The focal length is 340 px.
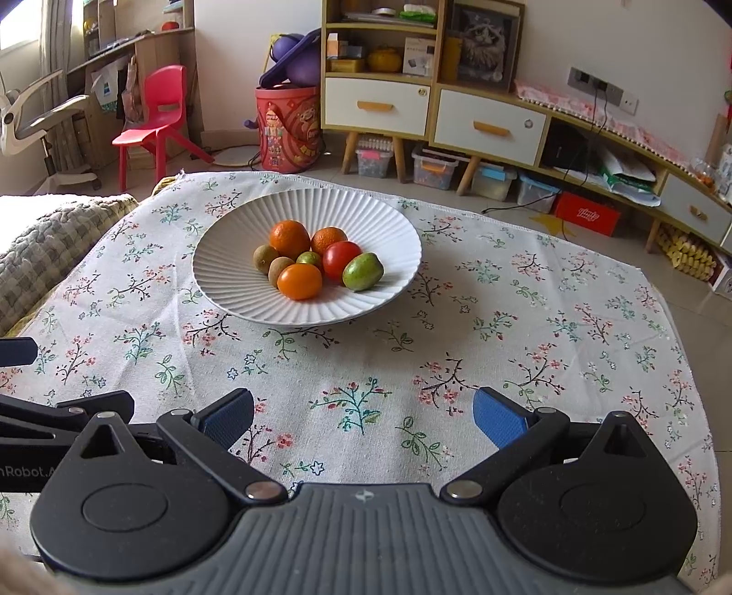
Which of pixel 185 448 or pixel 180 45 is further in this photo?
pixel 180 45

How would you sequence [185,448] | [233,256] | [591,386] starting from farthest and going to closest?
[233,256] → [591,386] → [185,448]

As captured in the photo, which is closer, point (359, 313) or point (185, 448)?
point (185, 448)

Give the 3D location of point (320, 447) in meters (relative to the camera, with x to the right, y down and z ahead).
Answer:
(-0.028, 0.089, 0.210)

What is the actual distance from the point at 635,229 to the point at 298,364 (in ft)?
4.96

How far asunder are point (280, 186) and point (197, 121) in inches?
58.22

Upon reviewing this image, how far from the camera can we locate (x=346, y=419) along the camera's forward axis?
0.736ft

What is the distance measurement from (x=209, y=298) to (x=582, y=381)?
32.1 centimetres

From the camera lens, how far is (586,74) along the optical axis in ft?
2.78

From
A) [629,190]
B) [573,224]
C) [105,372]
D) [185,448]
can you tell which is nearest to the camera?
[185,448]

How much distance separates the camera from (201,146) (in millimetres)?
1477

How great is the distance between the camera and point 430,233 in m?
0.39

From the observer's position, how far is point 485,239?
0.40 metres

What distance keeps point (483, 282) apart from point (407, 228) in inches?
3.89

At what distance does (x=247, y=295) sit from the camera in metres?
0.27

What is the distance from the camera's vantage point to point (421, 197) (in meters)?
1.14

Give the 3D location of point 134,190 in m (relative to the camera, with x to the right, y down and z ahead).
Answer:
(-0.994, -0.524, 1.169)

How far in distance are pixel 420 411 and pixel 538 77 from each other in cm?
134.7

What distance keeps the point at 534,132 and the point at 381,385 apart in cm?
106.0

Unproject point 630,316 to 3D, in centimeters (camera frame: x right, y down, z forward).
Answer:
(32.8, 0.6, 32.2)

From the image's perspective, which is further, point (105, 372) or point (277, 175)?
point (277, 175)

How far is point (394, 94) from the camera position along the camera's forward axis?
94.5 centimetres

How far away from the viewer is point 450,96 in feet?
2.95
